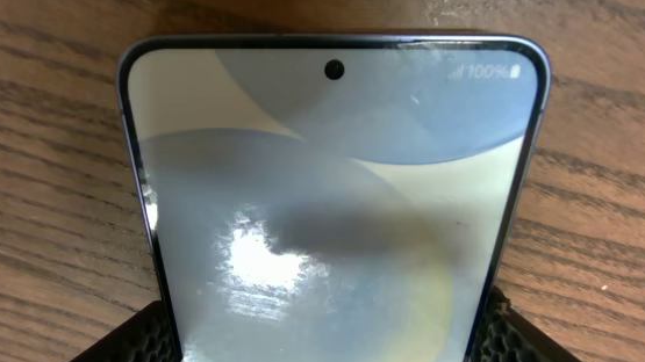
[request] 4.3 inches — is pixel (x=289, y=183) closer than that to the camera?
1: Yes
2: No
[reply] 1
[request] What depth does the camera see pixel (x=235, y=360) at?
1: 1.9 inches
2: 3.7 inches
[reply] 2
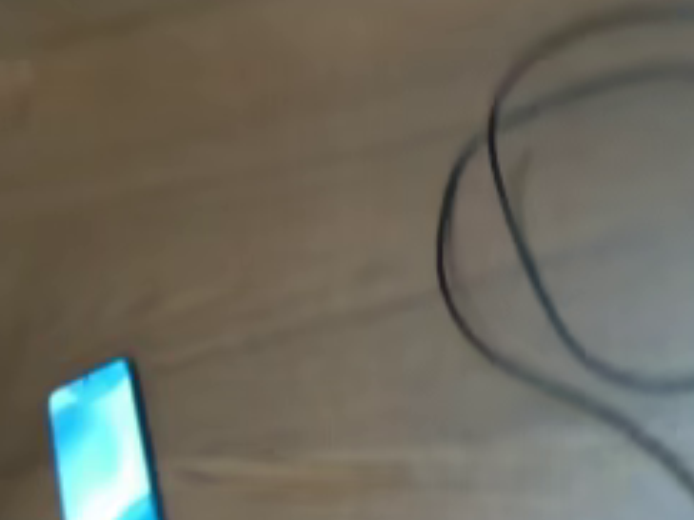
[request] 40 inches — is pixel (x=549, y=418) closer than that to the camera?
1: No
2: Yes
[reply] 2
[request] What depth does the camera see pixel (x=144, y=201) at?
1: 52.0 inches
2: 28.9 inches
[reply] 2
